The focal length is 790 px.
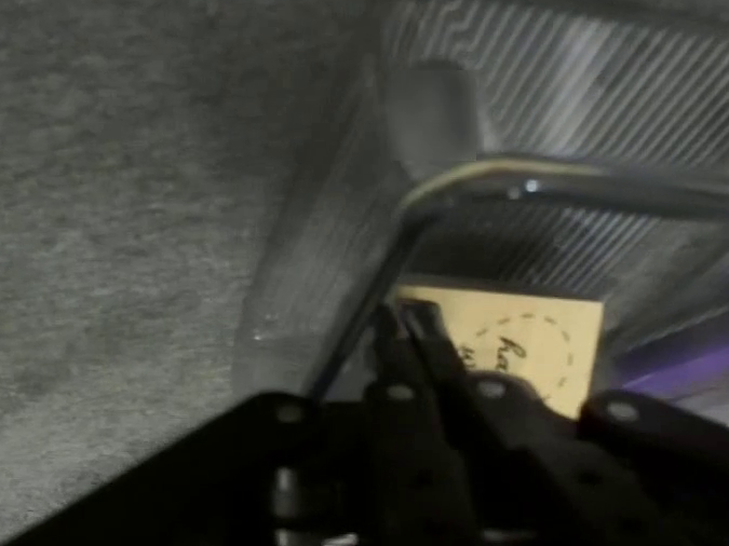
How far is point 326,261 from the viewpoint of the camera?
0.615 feet

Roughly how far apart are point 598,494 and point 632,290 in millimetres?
132

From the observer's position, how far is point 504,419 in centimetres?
12.4

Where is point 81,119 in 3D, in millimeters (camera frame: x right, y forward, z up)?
(-53, 143, 29)

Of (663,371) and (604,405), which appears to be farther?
(663,371)

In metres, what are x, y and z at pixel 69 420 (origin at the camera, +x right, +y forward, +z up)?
(-0.089, 0.231, -0.045)

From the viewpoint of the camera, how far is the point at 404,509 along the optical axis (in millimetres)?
93

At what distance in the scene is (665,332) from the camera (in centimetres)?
24.3

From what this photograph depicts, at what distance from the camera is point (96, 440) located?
0.804 ft

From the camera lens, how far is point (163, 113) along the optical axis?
5.71 inches

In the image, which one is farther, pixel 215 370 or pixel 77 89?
pixel 215 370

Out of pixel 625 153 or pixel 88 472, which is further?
pixel 88 472

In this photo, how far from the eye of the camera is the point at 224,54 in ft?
0.449

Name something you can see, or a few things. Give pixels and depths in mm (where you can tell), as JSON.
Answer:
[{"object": "purple marker", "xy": [714, 355], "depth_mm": 239}, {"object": "small tan square", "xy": [545, 335], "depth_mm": 188}, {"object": "clear case", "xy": [703, 189]}]

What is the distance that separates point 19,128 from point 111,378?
0.093m

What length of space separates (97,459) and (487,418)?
0.571 ft

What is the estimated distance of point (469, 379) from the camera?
0.137 meters

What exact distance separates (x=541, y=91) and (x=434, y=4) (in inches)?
1.23
